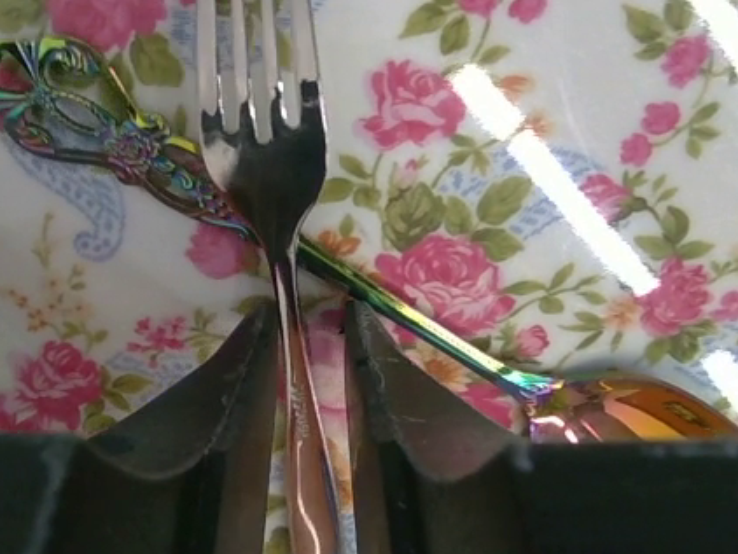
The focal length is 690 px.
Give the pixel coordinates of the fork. (271, 163)
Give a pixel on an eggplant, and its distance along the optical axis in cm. not found
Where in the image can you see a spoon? (417, 317)
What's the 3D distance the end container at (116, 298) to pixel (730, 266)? not found
